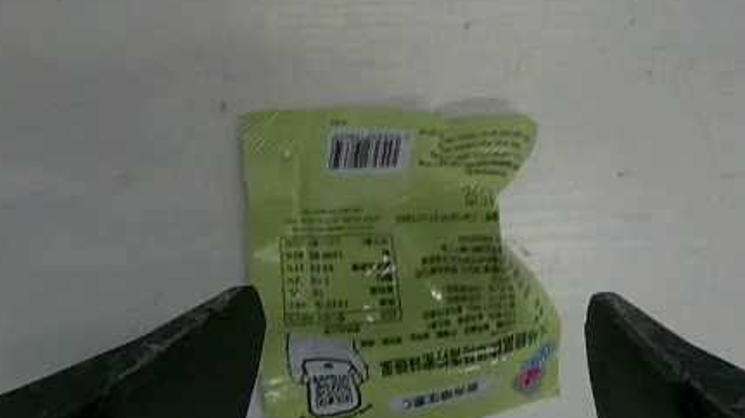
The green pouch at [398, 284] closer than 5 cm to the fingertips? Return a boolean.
true
